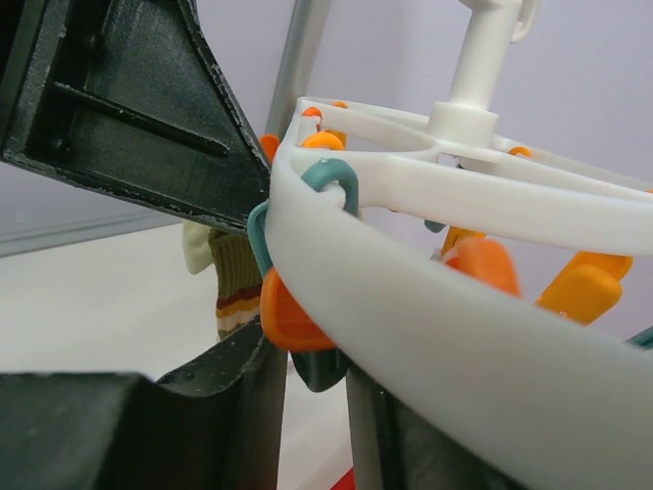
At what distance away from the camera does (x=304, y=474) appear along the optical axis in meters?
0.440

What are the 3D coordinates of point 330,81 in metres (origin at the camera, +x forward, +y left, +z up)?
(0.704, -0.006, 0.295)

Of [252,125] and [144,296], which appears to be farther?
[252,125]

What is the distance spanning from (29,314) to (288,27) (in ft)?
1.928

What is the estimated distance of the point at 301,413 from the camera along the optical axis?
493 millimetres

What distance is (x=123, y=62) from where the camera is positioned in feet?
0.380

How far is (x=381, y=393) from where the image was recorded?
0.216ft

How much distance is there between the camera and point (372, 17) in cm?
61.1

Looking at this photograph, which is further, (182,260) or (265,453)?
(182,260)

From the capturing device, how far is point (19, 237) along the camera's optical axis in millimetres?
588

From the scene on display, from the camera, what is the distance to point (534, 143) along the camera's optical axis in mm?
478

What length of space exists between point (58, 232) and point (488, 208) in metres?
0.699

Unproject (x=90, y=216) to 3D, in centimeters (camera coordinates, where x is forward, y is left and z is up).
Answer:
(68.3, 40.7, 5.4)

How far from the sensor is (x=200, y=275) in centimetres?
61.2

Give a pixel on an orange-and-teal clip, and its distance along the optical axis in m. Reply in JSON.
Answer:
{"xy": [291, 317], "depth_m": 0.088}

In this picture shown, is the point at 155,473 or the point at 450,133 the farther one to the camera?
the point at 450,133

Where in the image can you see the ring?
(408, 307)

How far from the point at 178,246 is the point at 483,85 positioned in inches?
22.58
